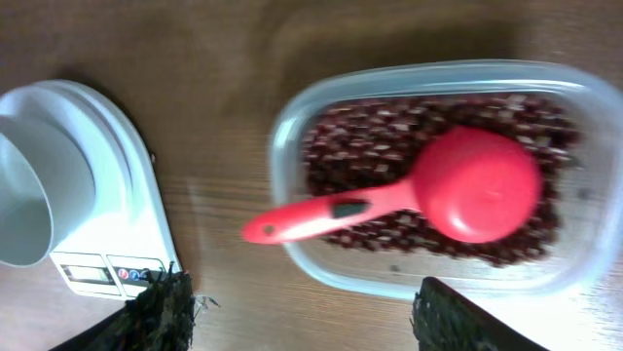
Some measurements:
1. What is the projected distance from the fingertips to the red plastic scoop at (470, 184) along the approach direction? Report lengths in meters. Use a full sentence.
Projected onto the approach axis, the distance from the fingertips to the red plastic scoop at (470, 184) comes to 0.06m.
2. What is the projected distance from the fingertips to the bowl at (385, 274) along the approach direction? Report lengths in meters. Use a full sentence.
Projected onto the approach axis, the distance from the fingertips to the bowl at (385, 274) comes to 0.07m.
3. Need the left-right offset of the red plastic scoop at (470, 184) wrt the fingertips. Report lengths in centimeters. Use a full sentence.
The side offset from the fingertips to the red plastic scoop at (470, 184) works out to 7cm right.
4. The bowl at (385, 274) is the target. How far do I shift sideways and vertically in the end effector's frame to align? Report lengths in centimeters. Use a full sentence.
In gripper coordinates, pointing the fingers straight at the bowl at (385, 274) calls for a shift of 4cm right and 6cm down.
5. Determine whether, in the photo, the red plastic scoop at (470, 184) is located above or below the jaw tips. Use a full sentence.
The red plastic scoop at (470, 184) appears above the jaw tips in the photo.
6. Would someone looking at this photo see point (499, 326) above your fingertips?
No.
